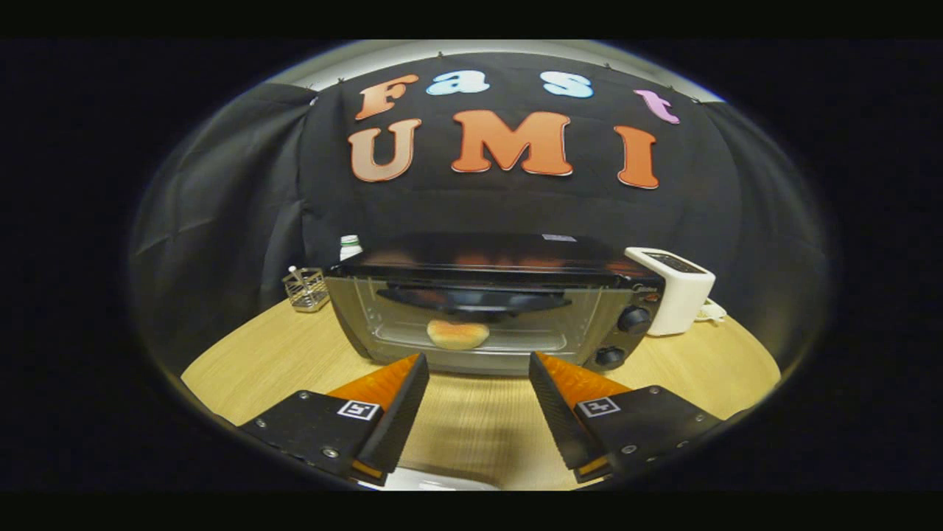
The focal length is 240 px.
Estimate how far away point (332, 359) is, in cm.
34.8
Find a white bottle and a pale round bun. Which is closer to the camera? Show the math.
White bottle: at (351, 247), depth ≈ 45.3 cm
Pale round bun: at (457, 333), depth ≈ 26.5 cm
Comparison: 26.5 < 45.3
Closer to the camera: pale round bun
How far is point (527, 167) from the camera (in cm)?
64.9
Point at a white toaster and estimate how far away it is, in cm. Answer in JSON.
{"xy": [676, 295], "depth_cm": 29.2}
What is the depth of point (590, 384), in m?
0.100
